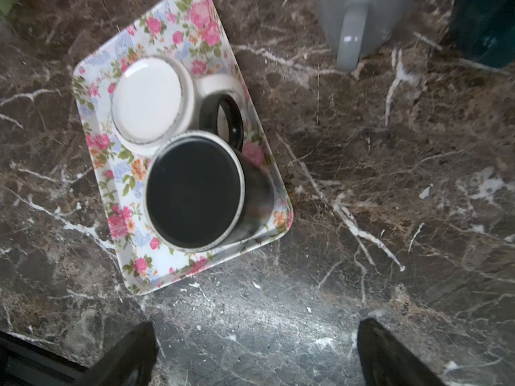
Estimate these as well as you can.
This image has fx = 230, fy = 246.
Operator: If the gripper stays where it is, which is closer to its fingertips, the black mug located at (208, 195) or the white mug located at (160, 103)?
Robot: black mug
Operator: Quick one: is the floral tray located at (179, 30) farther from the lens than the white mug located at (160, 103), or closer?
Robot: farther
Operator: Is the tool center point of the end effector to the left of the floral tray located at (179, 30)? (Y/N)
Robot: N
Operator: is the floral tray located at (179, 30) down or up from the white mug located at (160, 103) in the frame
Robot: up
